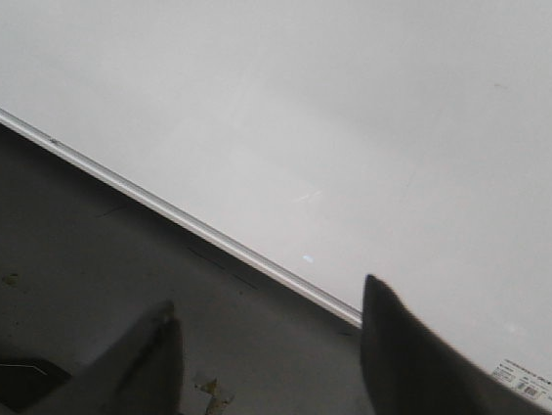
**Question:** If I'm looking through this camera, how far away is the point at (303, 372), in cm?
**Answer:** 111.9 centimeters

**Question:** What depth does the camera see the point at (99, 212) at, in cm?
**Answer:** 122.0 centimeters

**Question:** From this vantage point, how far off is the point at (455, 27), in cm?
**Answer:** 34.2 centimeters

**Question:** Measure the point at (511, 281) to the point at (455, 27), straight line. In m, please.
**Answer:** 0.211 meters

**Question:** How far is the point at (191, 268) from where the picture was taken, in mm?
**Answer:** 1190 millimeters

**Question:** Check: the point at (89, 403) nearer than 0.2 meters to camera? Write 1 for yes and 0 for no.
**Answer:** 1

